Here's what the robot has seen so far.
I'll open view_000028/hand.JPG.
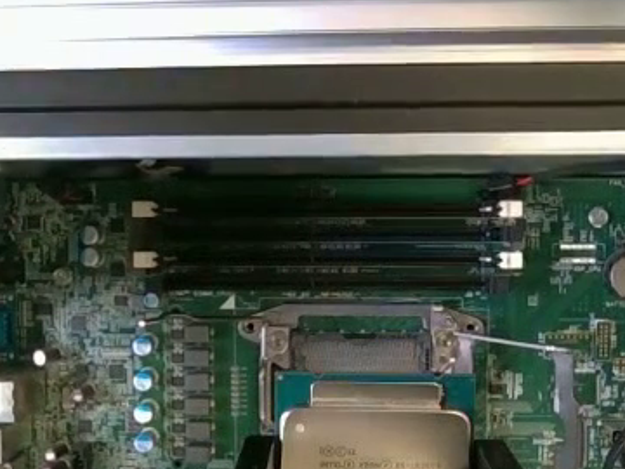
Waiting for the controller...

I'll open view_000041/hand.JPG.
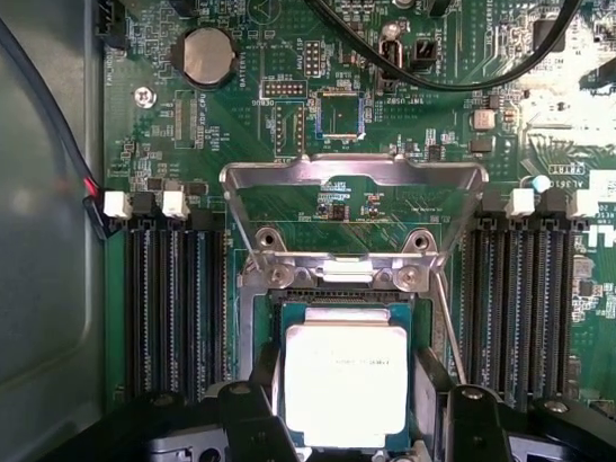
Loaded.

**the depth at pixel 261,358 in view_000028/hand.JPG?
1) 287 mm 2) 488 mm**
1

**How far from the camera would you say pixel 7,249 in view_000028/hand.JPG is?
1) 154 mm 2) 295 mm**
2

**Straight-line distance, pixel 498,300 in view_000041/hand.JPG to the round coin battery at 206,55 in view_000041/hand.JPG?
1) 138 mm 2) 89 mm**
1

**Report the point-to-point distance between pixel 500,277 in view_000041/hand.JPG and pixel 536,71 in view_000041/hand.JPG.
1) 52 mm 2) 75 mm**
2

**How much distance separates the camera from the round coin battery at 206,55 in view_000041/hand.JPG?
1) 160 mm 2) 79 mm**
1

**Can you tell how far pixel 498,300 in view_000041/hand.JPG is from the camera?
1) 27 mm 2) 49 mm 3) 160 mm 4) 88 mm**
3

